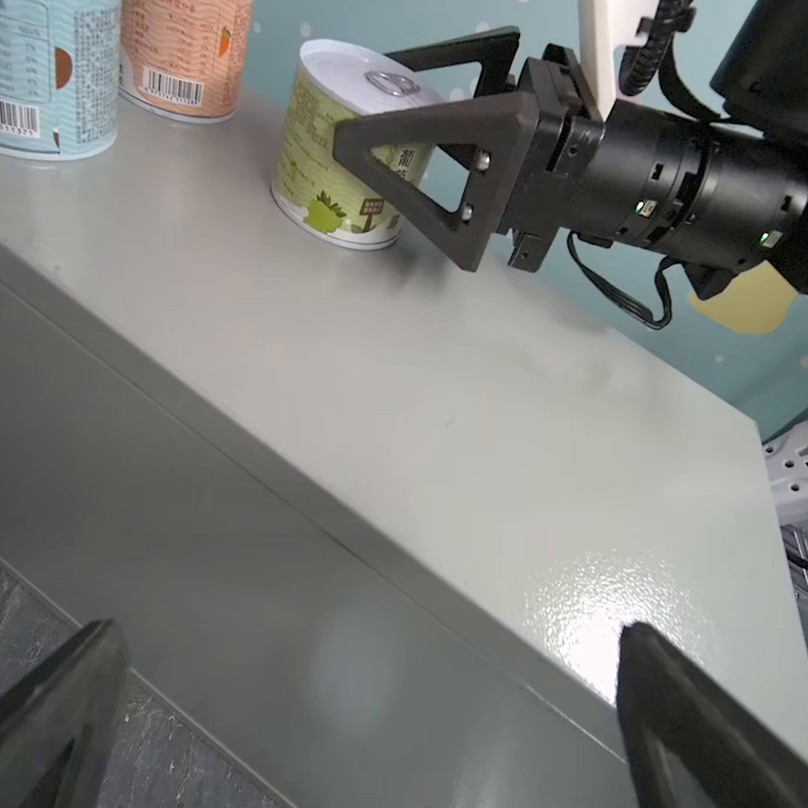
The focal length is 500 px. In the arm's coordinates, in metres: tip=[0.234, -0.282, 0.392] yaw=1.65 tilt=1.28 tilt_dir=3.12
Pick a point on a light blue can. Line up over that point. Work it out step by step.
Light blue can: pixel (9, 11)
Going straight down, the gripper lands at: (313, 707)
Gap right in the picture ≈ -0.135 m
Gap up in the picture ≈ 0.171 m
Picture right, in the arm's axes = (cos(yaw), sin(yaw)) = (cos(1.65), sin(1.65)) = (-0.079, 0.997)
Picture up, in the arm's axes = (-sin(yaw), cos(yaw)) = (-0.997, -0.079)
Move = gap right × picture right + gap up × picture up = -0.135 × (-0.079, 0.997) + 0.171 × (-0.997, -0.079) = (-0.160, -0.148) m
Goal = tip + move = (0.234, -0.282) + (-0.160, -0.148) = (0.074, -0.430) m
Distance to move = √((-0.160)² + (-0.148)²) = 0.218 m
Already lined up (within 0.02 m)? 0.218 ≥ 0.02, so no
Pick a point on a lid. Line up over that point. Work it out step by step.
Lid: pixel (369, 82)
Going straight down, the gripper lands at: (313, 707)
Gap right in the picture ≈ -0.007 m, ignoring height (the point only appears right of the landing spot because of the viewpoint)
Gap up in the picture ≈ 0.220 m
Picture right, in the arm's axes = (cos(yaw), sin(yaw)) = (cos(1.65), sin(1.65)) = (-0.079, 0.997)
Picture up, in the arm's axes = (-sin(yaw), cos(yaw)) = (-0.997, -0.079)
Move = gap right × picture right + gap up × picture up = -0.007 × (-0.079, 0.997) + 0.220 × (-0.997, -0.079) = (-0.219, -0.024) m
Goal = tip + move = (0.234, -0.282) + (-0.219, -0.024) = (0.015, -0.306) m
Distance to move = √((-0.219)² + (-0.024)²) = 0.220 m
Already lined up (within 0.02 m)? 0.220 ≥ 0.02, so no
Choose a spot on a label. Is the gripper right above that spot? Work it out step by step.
Label: pixel (182, 24)
Going straight down, the gripper lands at: (313, 707)
Gap right in the picture ≈ -0.097 m
Gap up in the picture ≈ 0.249 m
Picture right, in the arm's axes = (cos(yaw), sin(yaw)) = (cos(1.65), sin(1.65)) = (-0.079, 0.997)
Picture up, in the arm's axes = (-sin(yaw), cos(yaw)) = (-0.997, -0.079)
Move = gap right × picture right + gap up × picture up = -0.097 × (-0.079, 0.997) + 0.249 × (-0.997, -0.079) = (-0.241, -0.116) m
Goal = tip + move = (0.234, -0.282) + (-0.241, -0.116) = (-0.007, -0.398) m
Distance to move = √((-0.241)² + (-0.116)²) = 0.267 m
Lined up (within 0.02 m)? 0.267 ≥ 0.02, so no
